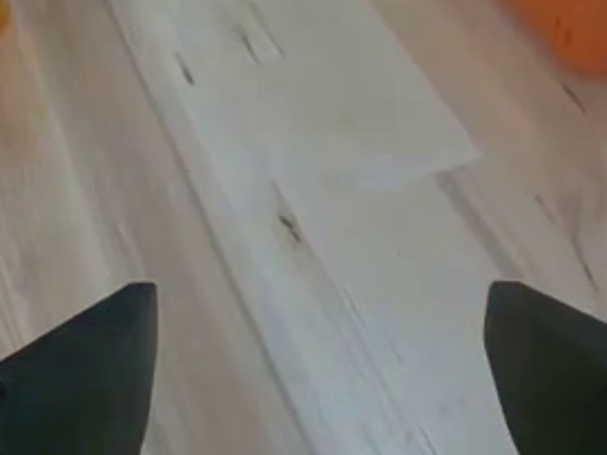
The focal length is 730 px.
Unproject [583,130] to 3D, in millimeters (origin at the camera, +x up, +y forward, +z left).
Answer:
(34, 258, -97)

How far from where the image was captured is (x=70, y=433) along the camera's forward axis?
0.07 metres

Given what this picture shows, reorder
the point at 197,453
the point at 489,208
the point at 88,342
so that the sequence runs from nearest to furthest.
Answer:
the point at 88,342, the point at 197,453, the point at 489,208

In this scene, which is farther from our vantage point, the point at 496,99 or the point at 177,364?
the point at 496,99

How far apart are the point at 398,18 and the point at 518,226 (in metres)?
0.10

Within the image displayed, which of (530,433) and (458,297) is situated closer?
(530,433)

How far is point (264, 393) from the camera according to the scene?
207mm

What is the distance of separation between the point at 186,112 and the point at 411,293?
3.98 inches

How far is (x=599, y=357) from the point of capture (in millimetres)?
81

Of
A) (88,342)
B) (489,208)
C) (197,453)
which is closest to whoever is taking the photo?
(88,342)

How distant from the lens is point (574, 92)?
267 mm

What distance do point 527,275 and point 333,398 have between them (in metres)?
0.07

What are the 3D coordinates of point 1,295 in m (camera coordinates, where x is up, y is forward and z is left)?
(-0.021, 0.217, 0.092)

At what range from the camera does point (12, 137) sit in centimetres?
24.8

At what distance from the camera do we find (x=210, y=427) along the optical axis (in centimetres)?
20.1

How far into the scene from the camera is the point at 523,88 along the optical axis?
0.878ft

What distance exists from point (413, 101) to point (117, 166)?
0.11 metres

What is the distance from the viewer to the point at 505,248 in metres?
0.23

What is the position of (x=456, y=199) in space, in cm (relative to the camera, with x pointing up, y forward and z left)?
(0.9, 24.2, -5.0)

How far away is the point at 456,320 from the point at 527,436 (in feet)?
0.41

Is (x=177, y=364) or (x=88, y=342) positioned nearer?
(x=88, y=342)

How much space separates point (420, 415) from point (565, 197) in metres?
0.09

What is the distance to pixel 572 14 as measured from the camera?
251mm
